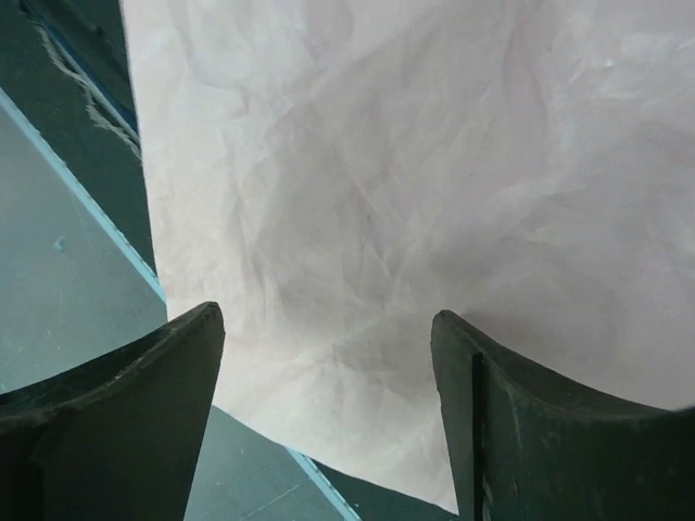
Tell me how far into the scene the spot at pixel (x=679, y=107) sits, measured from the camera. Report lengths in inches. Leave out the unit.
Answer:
4.4
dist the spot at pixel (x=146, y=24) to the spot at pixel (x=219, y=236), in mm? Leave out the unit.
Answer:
89
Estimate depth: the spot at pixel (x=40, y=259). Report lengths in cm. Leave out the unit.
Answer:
29.2
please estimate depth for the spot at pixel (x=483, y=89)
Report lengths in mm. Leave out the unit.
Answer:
129
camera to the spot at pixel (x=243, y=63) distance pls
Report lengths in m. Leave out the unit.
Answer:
0.164
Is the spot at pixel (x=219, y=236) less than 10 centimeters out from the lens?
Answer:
Nope.
